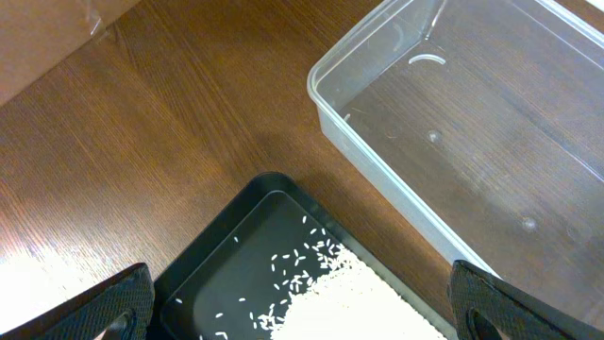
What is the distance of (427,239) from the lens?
0.288m

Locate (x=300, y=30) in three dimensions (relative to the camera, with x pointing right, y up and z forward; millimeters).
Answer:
(-3, 161, 353)

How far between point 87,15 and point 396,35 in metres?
0.337

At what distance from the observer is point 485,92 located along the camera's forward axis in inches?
12.53

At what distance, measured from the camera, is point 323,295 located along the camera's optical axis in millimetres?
279

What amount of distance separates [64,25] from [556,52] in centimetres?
47.8

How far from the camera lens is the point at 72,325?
6.3cm

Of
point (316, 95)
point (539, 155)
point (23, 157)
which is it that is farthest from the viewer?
point (23, 157)

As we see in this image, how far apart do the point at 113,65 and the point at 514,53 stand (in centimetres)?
42.1

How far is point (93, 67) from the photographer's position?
35.3 cm

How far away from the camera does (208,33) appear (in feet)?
1.173

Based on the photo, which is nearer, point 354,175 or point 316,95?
point 316,95

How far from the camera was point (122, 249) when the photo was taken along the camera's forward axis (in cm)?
30.1

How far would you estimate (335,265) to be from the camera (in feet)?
0.934

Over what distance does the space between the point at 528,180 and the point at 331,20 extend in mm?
268

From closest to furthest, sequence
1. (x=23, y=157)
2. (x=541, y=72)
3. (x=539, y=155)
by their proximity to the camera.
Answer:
1. (x=541, y=72)
2. (x=539, y=155)
3. (x=23, y=157)

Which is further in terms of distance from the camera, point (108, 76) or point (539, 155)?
point (108, 76)

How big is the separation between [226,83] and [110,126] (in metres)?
0.136

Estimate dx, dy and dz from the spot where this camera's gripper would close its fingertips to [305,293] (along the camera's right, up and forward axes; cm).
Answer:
(0.3, -7.9, 18.5)

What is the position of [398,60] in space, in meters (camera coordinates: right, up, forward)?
(0.104, 0.119, 0.332)

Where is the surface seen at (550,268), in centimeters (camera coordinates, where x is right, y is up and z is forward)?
(22.5, -8.9, 27.5)

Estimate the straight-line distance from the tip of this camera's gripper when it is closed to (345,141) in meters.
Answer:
0.172

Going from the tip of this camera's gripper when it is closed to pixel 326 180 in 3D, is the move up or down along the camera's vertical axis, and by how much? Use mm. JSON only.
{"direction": "up", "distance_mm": 23}

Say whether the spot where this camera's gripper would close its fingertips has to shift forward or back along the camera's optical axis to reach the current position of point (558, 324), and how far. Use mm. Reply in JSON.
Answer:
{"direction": "back", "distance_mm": 37}

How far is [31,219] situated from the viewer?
314 mm

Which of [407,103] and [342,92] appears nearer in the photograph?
[342,92]

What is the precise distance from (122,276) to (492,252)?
0.998ft
